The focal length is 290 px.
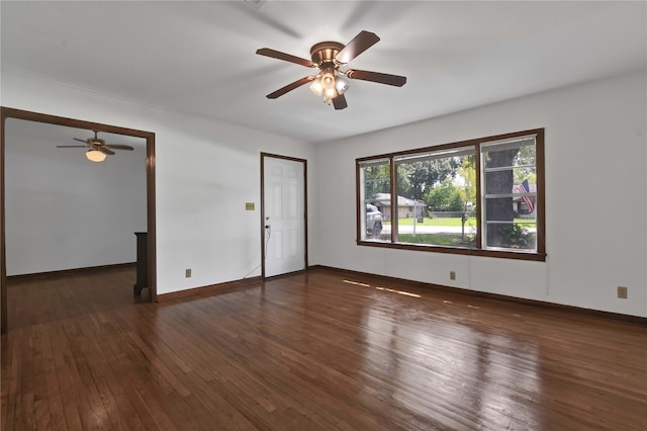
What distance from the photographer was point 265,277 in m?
5.34

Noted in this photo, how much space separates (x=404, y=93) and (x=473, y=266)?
2581 mm

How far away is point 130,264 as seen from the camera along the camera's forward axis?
6.87 m

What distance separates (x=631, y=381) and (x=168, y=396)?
3188mm

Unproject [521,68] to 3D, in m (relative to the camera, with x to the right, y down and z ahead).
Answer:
(2.00, -1.49, 2.96)

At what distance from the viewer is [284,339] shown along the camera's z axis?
9.20ft

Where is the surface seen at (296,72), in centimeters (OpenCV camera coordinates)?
(-28, -147, 302)

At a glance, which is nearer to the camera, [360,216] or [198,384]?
[198,384]

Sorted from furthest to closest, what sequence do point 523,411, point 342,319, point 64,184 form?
point 64,184 → point 342,319 → point 523,411

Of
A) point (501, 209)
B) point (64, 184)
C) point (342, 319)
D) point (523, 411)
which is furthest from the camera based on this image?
point (64, 184)

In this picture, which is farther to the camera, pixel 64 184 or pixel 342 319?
pixel 64 184

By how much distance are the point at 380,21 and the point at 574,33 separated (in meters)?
1.62

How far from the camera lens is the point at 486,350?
254cm

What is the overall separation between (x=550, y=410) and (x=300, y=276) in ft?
13.8

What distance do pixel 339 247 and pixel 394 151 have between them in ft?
7.06

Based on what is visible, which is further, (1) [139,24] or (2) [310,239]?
(2) [310,239]

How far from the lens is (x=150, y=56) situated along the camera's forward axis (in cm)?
269

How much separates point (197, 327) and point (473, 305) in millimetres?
3351

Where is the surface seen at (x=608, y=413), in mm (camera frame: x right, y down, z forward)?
(1690, 1174, 1744)

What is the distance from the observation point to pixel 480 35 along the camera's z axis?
7.88ft

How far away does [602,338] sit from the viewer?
2.75 meters

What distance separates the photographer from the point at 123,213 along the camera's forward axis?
680cm

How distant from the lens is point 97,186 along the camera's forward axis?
21.1ft
